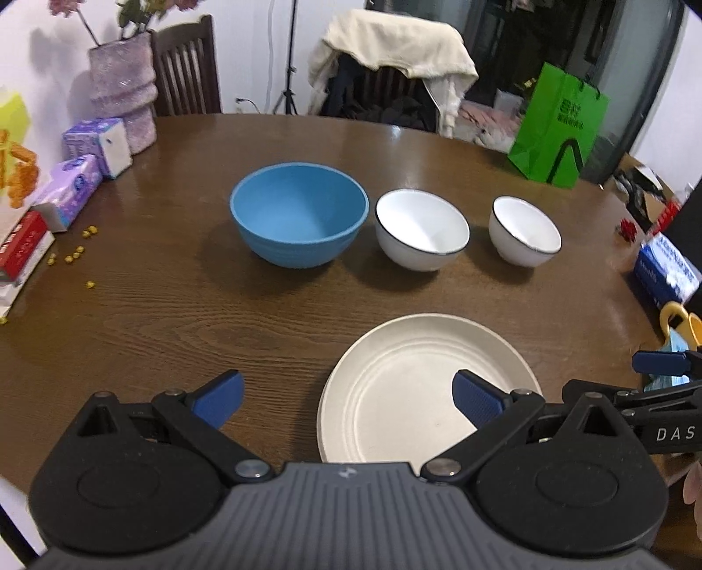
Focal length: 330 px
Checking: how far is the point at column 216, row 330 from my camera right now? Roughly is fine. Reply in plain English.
That's 12 inches.
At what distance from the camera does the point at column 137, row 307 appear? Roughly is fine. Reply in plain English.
It's about 12 inches away.
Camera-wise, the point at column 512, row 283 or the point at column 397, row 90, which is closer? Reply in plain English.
The point at column 512, row 283 sits closer.
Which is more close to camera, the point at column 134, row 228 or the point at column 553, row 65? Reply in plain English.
The point at column 134, row 228 is nearer the lens.
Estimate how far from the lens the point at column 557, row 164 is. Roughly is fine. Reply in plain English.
24 inches or so.
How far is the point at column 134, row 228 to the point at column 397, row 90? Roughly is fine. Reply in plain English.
I get 49 inches.
